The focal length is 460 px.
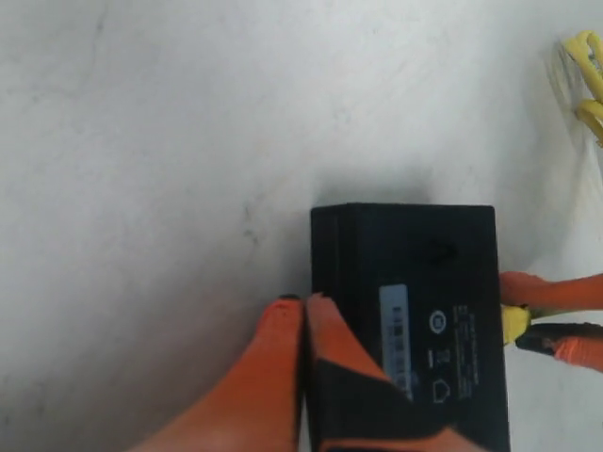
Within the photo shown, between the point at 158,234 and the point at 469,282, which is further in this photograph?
the point at 469,282

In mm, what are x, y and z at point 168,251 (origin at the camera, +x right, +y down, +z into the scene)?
(-29, 10, 103)

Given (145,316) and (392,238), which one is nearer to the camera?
(145,316)

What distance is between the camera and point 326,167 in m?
0.136

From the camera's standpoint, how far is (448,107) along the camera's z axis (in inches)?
7.09

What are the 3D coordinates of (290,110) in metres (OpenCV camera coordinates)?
(-0.003, -0.026, 0.128)

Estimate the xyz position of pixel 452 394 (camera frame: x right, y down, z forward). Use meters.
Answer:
(0.042, 0.052, 0.128)

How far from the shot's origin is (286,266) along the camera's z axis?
0.407 feet

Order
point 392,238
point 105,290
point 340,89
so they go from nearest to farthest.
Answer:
1. point 105,290
2. point 392,238
3. point 340,89

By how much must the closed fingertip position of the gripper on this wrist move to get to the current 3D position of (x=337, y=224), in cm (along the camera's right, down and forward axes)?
(0.8, -2.7, 0.0)

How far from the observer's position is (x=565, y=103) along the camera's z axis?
0.843 ft

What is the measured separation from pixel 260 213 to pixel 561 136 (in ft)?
0.665

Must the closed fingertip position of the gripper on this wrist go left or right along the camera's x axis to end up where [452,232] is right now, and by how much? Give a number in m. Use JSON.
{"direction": "right", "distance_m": 0.042}

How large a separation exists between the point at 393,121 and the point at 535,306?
87mm

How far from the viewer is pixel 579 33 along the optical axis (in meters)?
0.255

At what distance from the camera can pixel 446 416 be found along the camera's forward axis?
0.125 m

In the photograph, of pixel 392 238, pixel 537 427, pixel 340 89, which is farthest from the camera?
pixel 537 427

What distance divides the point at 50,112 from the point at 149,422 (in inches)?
2.58

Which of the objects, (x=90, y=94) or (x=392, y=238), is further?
(x=392, y=238)

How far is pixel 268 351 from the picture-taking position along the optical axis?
3.43 inches

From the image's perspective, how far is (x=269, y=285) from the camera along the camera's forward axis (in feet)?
0.394

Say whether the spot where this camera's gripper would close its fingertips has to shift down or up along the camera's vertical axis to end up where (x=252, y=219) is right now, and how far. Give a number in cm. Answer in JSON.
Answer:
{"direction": "up", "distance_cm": 2.8}

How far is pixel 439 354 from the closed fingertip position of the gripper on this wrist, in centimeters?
3.7

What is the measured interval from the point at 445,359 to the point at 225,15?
107 mm

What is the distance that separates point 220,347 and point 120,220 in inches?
1.49

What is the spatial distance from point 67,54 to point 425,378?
11.2 centimetres

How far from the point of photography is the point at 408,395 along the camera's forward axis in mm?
117
